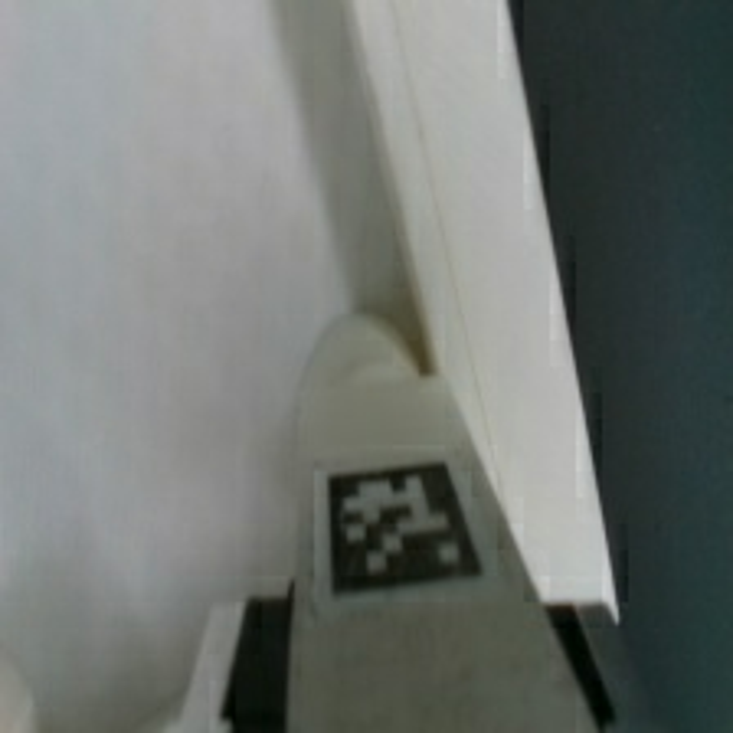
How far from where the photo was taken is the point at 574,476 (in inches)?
4.63

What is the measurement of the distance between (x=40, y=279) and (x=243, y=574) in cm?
6.5

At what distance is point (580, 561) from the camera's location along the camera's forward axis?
121 millimetres

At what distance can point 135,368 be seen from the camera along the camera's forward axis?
0.431 ft

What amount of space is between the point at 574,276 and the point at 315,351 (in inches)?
2.80

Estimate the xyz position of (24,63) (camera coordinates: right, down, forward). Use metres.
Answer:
(-0.080, -0.038, 0.118)

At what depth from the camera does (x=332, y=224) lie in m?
0.130

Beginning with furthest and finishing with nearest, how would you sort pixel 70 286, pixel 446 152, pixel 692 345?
pixel 692 345 → pixel 70 286 → pixel 446 152

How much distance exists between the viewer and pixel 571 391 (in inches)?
4.49

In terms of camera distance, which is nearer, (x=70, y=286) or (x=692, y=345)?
(x=70, y=286)

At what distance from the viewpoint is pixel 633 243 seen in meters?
0.142

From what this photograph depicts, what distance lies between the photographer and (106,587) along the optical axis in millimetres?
139

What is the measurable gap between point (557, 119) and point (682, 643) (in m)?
0.103

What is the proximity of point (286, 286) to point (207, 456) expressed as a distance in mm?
33

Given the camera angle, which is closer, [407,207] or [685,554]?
[407,207]

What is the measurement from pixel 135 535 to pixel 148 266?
41 mm

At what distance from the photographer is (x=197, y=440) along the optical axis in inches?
5.34

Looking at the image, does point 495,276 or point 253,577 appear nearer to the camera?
point 495,276

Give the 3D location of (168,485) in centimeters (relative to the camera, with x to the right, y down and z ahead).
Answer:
(-5.4, 1.9, 13.7)

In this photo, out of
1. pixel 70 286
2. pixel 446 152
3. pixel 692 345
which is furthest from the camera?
pixel 692 345

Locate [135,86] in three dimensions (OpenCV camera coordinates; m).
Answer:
(-0.055, -0.036, 0.121)

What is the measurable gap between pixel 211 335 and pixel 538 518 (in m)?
0.084

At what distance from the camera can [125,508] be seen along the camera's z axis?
13.6cm
